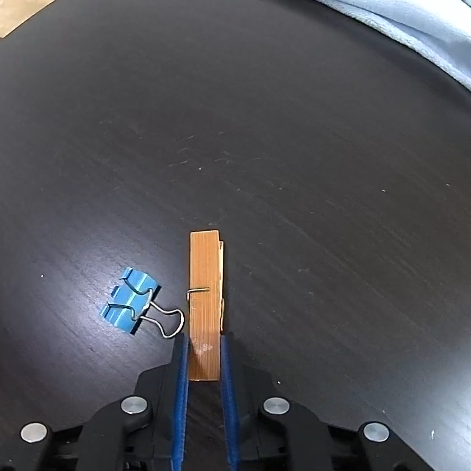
The wooden clothespin at <205, 299>: how wide?
[A] 2.9 cm [B] 1.4 cm
[B] 1.4 cm

distance camera the wooden clothespin at <205, 299>
[A] 6.4 cm [B] 12.8 cm
[B] 12.8 cm

From end to end, how long is the wooden clothespin at <205, 299>?
[A] 3.0 cm [B] 6.2 cm [C] 1.4 cm [D] 12.9 cm
[B] 6.2 cm

